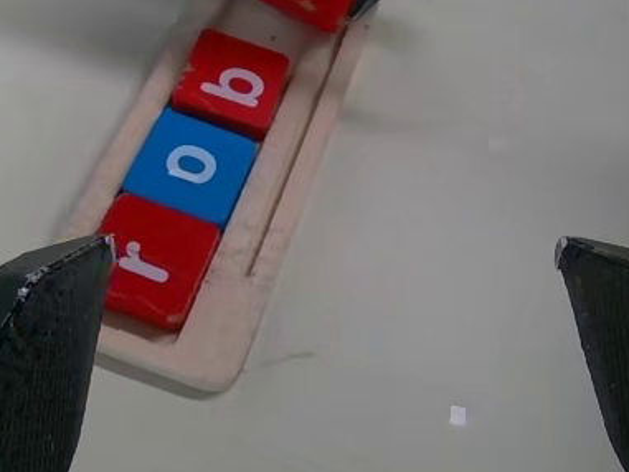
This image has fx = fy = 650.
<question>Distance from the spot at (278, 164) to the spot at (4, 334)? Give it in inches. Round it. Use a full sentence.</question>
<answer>The spot at (4, 334) and the spot at (278, 164) are 5 in apart.</answer>
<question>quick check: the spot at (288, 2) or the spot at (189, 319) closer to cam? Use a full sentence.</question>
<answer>When the spot at (288, 2) and the spot at (189, 319) are compared by distance to the camera, the closer is the spot at (189, 319).</answer>
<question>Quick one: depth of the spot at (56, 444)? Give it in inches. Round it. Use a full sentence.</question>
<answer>The spot at (56, 444) has a depth from the camera of 3 in.</answer>
